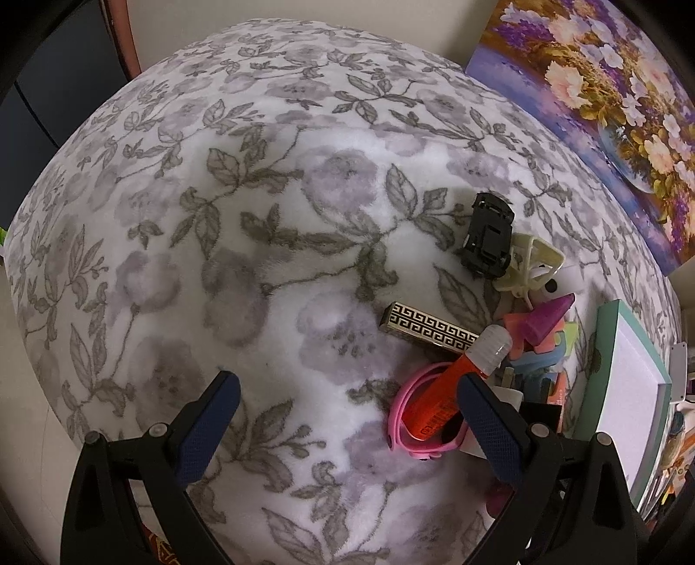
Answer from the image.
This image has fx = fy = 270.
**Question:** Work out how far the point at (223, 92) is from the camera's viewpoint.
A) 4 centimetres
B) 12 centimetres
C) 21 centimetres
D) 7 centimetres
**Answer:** C

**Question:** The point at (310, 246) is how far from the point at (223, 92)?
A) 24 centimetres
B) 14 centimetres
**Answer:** A

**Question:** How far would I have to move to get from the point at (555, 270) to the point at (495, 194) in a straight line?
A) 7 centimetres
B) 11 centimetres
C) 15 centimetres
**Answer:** B

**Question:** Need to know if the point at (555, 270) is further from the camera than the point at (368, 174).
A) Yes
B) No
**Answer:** B

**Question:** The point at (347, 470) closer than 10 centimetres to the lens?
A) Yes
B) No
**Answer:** B

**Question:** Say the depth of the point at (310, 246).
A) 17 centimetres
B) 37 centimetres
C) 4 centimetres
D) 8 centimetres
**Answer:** A

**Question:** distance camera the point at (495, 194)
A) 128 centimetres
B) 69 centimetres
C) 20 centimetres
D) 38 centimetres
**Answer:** C

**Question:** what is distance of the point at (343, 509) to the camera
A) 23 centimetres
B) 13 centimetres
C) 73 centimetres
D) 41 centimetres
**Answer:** B

